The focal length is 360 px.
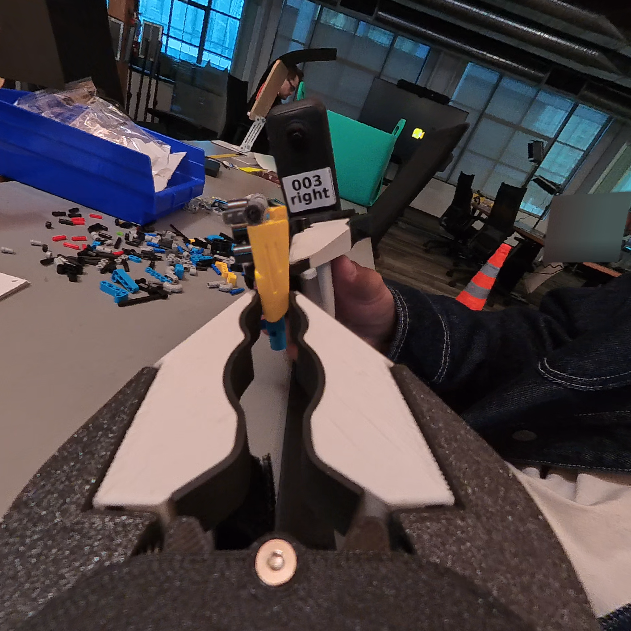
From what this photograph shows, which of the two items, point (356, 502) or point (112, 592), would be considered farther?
point (356, 502)

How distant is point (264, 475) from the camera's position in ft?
0.758

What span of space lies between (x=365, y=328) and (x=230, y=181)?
838 millimetres

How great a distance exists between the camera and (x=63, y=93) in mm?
543

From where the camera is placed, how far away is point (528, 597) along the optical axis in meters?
0.053

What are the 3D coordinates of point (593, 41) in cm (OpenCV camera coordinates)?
(312.6, -312.7, 460.7)

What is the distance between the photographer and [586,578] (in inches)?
9.35

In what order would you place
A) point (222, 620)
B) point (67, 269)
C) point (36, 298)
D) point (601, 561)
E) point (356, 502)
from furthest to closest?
point (67, 269) → point (36, 298) → point (601, 561) → point (356, 502) → point (222, 620)

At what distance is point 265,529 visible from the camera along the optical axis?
199 millimetres

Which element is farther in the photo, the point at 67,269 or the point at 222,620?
the point at 67,269

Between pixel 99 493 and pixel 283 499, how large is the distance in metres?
0.173

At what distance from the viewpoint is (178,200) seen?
0.570 metres

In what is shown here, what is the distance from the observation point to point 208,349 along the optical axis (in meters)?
0.097

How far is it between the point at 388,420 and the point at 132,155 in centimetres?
51.4

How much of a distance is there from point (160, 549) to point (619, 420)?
1.141ft

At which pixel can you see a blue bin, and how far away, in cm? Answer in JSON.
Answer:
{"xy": [75, 160], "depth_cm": 46.8}

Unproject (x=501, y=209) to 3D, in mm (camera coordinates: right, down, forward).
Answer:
(1744, -1005, 3706)

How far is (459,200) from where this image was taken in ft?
15.497
